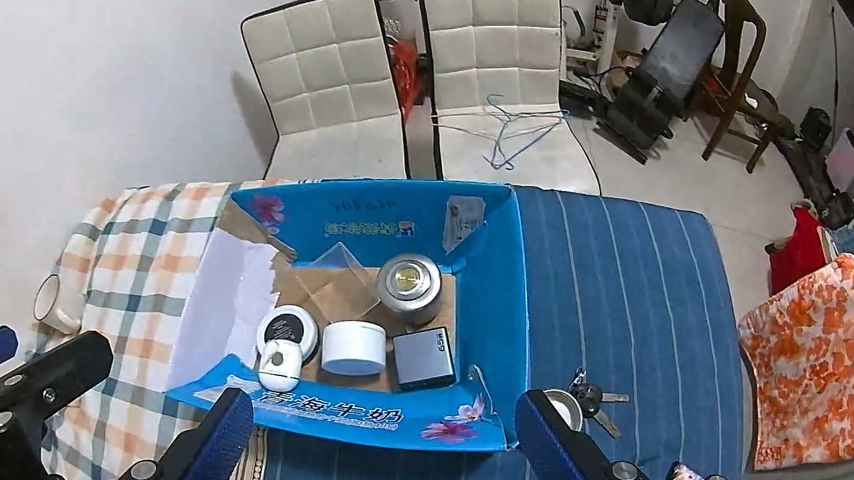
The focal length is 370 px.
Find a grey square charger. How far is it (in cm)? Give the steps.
Location: (426, 358)
Endpoints: (394, 365), (452, 355)
Apparent size = √((452 - 394)² + (365 - 355)²) = 59 px
True size ≈ 5.8 cm
Distance from the camera = focal length · true size / apparent size = 370 · 5.8 / 59 = 36.4 cm
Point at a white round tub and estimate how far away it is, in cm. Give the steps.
Location: (353, 346)
Endpoints: (321, 348), (385, 348)
Apparent size = 385 - 321 = 64 px
True size ≈ 6.4 cm
Distance from the camera = focal length · true size / apparent size = 370 · 6.4 / 64 = 37.0 cm
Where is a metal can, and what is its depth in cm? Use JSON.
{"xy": [410, 283], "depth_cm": 38.0}
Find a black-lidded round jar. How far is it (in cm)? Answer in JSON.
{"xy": [289, 329], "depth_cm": 41.1}
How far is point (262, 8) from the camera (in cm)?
102.8
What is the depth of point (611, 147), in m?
1.385
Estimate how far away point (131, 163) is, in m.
0.709
